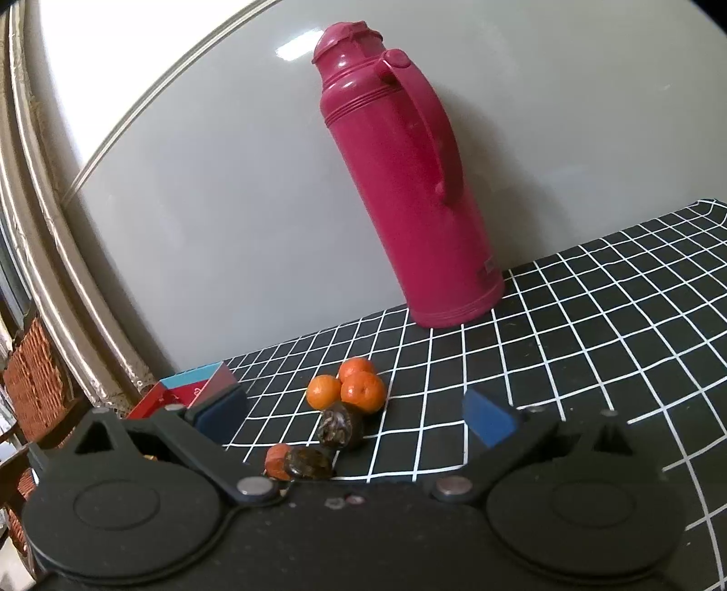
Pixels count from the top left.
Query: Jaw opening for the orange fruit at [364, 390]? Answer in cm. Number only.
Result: 4.2
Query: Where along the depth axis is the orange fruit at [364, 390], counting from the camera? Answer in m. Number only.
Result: 0.303
